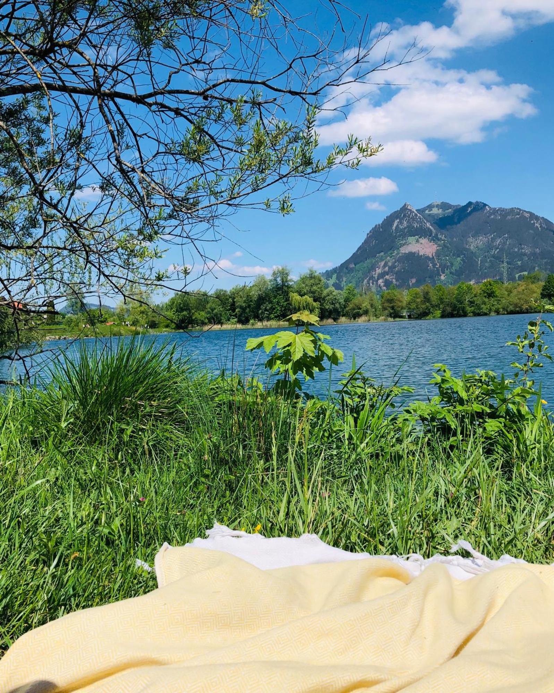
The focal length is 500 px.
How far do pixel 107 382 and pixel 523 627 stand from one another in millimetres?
3377

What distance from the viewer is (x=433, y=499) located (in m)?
2.74

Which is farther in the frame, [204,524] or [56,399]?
[56,399]

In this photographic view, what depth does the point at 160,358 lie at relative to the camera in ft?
15.1

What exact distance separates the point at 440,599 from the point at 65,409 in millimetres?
3082

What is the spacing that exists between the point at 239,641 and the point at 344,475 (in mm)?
1906

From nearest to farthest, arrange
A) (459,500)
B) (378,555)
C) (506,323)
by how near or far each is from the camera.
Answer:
(378,555) → (459,500) → (506,323)

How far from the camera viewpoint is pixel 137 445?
3842mm

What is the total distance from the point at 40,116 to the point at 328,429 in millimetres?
3782

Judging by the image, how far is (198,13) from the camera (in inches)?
129

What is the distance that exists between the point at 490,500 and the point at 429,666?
1.51 m

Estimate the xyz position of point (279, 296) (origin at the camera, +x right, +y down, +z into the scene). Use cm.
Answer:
(2, -50, 495)

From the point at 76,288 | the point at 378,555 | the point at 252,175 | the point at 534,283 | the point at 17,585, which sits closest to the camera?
the point at 17,585

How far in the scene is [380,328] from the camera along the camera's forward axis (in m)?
43.6

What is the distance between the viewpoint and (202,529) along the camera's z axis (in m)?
2.54

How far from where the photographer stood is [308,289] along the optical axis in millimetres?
12641

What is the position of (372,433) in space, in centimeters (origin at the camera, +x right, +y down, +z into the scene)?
(73, 67, 379)

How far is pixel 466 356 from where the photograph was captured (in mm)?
15516

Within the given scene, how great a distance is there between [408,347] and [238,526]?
19358mm

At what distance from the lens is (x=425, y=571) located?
1.80 metres

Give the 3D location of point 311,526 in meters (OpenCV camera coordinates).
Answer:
(0.17, 0.90, 2.48)

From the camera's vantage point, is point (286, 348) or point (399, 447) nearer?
point (399, 447)

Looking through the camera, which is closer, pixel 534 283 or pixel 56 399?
pixel 56 399
